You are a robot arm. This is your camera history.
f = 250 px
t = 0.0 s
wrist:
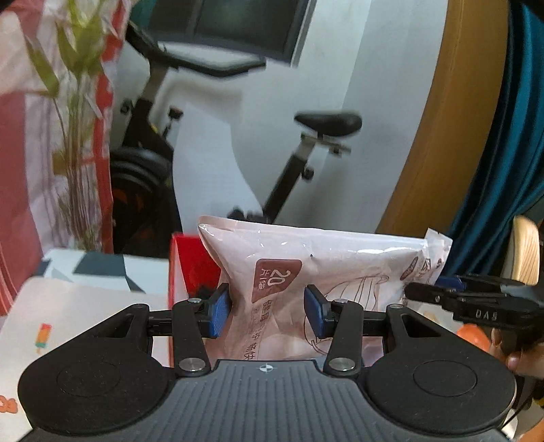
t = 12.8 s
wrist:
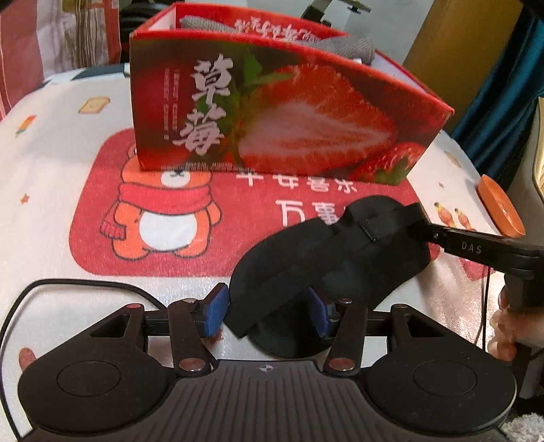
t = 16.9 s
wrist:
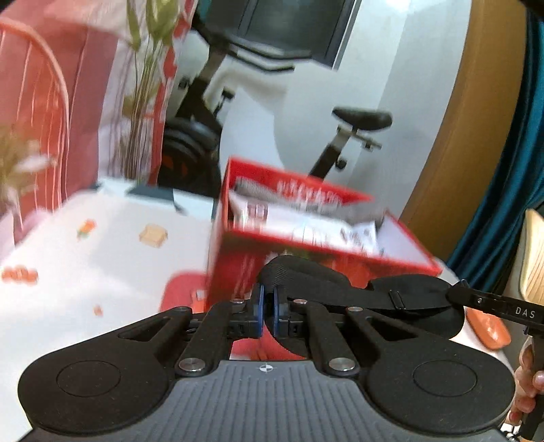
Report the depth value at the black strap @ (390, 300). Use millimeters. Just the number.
182
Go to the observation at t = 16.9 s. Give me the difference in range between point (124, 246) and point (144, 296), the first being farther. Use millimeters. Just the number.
59
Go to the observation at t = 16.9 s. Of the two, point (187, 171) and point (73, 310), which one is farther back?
point (187, 171)
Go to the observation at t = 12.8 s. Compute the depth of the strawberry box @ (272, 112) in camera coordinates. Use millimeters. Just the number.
187
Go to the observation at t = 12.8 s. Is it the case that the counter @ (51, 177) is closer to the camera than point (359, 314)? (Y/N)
N.
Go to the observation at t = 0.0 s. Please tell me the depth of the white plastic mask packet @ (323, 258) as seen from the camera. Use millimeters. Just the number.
152
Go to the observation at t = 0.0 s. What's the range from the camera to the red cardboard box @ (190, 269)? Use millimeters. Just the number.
367
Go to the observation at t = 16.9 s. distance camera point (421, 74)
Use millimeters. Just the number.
771
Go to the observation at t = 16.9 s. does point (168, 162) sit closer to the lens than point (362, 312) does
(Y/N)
N.
